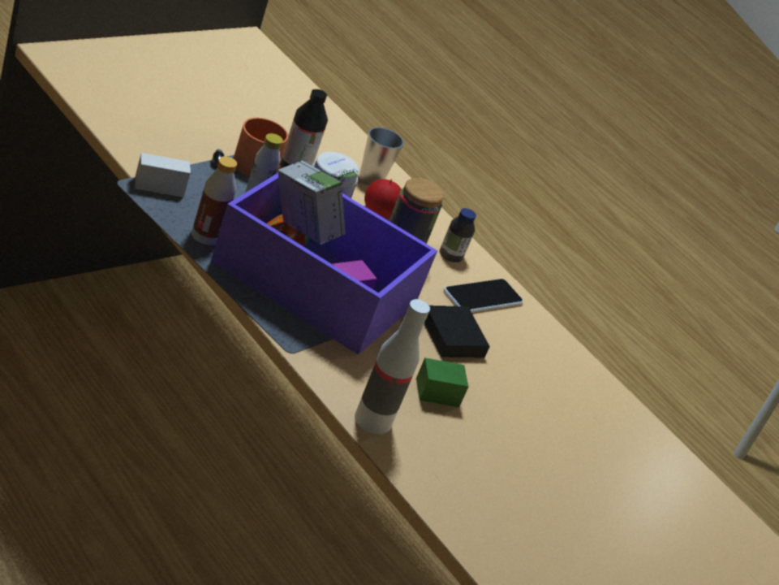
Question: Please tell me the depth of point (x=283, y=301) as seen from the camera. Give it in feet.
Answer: 7.9 ft.

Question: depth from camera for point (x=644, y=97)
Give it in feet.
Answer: 16.4 ft.

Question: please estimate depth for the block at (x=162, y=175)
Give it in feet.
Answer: 8.3 ft.

